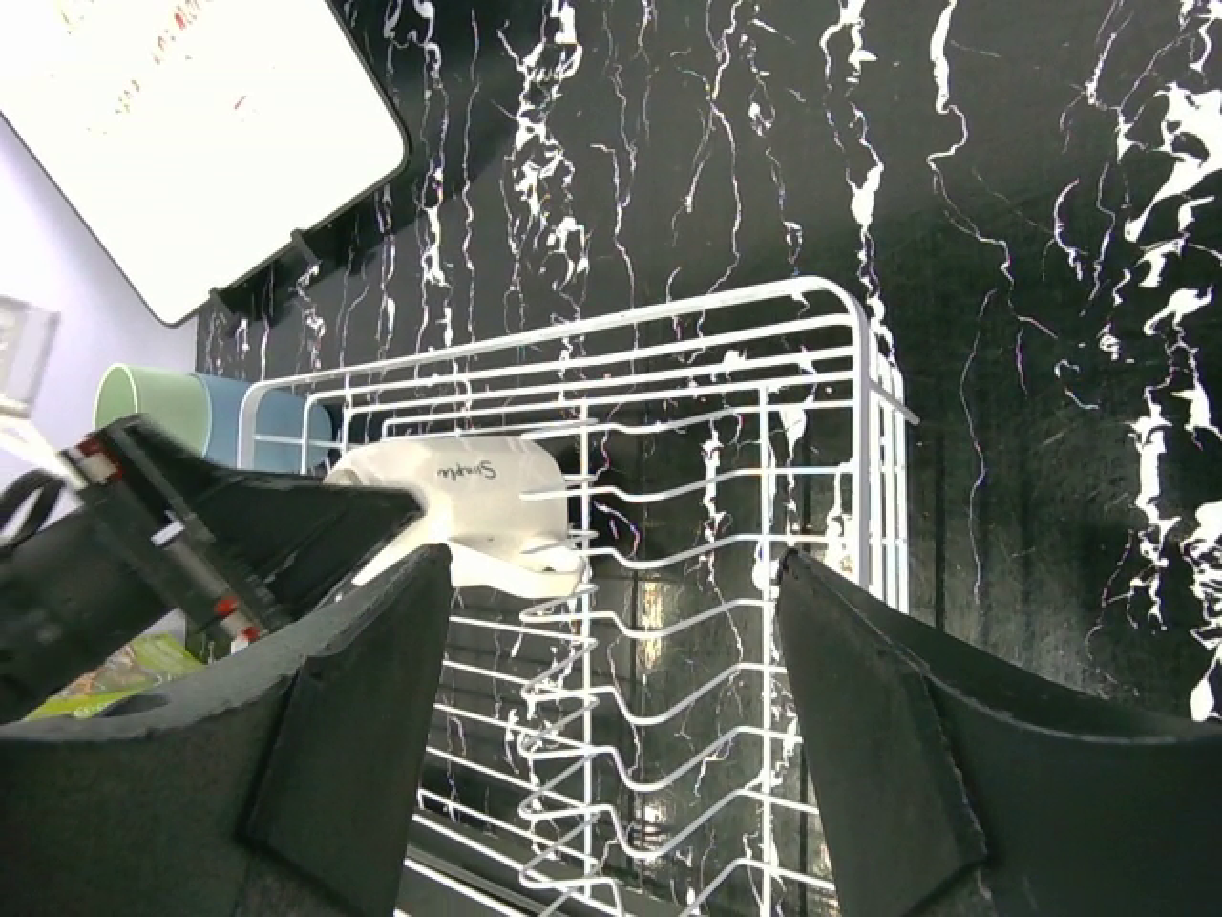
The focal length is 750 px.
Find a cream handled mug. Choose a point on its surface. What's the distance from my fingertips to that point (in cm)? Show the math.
Where the fingertips would meet: at (609, 564), depth ≈ 14.9 cm
Cream handled mug: at (506, 539), depth ≈ 37.6 cm
Ahead = object depth - fingertip depth = 37.6 - 14.9 = 22.7 cm
Right of the fingertips ≈ -5.4 cm
Down from the fingertips ≈ 1.7 cm
Distance = √(ahead² + right² + down²) = √(22.7² + (-5.4)² + 1.7²) = 23.4 cm
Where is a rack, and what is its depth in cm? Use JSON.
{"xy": [617, 736], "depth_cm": 42.0}
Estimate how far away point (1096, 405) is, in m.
0.288
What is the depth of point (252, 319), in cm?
71.0
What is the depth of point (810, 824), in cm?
34.8
